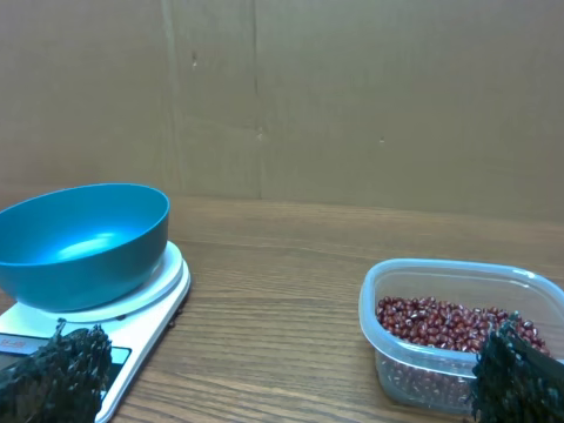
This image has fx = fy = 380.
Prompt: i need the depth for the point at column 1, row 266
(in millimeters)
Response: 293 mm

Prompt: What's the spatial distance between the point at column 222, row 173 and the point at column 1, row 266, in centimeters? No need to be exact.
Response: 39 cm

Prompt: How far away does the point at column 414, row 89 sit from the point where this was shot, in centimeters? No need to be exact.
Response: 53 cm

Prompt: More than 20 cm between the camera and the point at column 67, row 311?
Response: Yep

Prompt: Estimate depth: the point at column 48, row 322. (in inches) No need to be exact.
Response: 14 in

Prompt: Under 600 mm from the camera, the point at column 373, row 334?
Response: Yep

